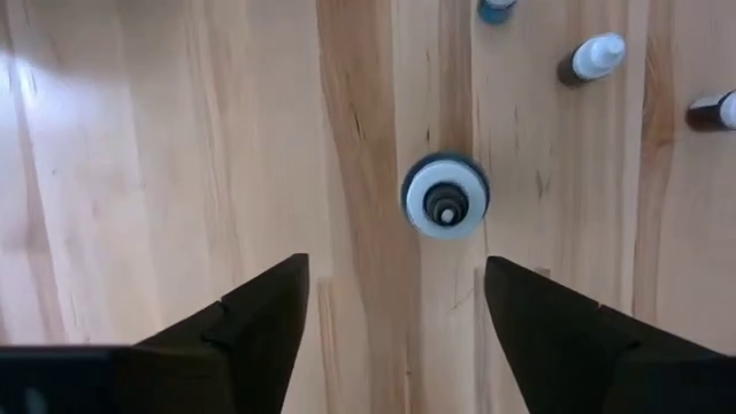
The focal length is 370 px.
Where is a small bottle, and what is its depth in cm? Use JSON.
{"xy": [591, 62], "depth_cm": 16.5}
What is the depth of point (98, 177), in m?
0.262
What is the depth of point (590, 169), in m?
0.205
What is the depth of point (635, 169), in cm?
20.1
